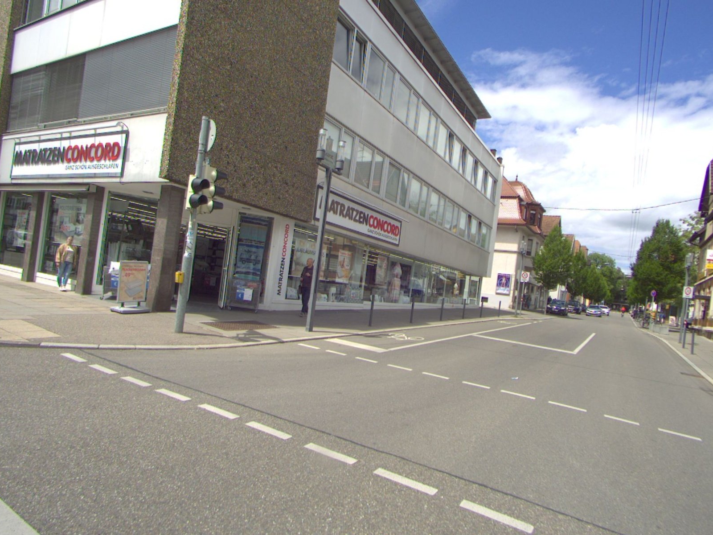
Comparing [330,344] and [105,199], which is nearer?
[330,344]

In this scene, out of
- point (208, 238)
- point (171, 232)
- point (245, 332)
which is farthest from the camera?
point (208, 238)

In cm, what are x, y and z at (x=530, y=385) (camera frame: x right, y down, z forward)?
(307, 201, 769)

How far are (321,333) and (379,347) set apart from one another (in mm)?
1593

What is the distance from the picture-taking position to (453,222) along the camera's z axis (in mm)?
25113

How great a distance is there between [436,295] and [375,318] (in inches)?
564

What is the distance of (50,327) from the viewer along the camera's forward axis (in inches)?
286

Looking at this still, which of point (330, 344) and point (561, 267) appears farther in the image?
point (561, 267)

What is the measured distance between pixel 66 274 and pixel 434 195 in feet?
53.5

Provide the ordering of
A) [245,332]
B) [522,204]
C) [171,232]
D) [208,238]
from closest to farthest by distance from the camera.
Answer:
[245,332]
[171,232]
[208,238]
[522,204]

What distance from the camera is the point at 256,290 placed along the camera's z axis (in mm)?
12881

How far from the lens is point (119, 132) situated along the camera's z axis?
10982 millimetres

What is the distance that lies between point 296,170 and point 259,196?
171 cm

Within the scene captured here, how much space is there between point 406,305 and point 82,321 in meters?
15.3

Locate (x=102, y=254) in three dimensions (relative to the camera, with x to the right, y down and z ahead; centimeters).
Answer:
(-705, -33, 1229)

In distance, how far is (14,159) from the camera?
14055 millimetres

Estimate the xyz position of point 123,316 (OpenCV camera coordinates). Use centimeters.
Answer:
(-491, 99, 931)

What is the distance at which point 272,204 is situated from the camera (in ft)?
39.8

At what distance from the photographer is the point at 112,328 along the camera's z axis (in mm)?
7751

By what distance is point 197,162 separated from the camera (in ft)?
29.4

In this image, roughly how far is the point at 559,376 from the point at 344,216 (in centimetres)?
889

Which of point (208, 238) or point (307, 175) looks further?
point (208, 238)

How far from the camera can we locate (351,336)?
11.2 metres
